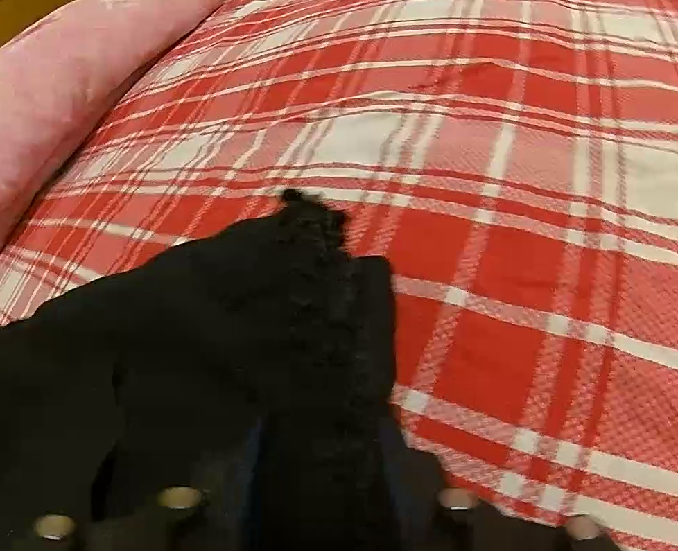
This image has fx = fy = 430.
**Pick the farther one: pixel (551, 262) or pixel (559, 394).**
Pixel (551, 262).

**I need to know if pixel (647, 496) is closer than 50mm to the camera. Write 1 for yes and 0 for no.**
0

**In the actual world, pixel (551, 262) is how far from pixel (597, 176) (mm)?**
51mm.

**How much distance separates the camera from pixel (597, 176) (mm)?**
152mm.

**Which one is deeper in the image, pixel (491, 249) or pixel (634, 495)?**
Pixel (491, 249).

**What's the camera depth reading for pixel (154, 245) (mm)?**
247mm.

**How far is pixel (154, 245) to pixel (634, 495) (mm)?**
268mm.

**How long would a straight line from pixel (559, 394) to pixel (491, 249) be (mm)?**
61mm.

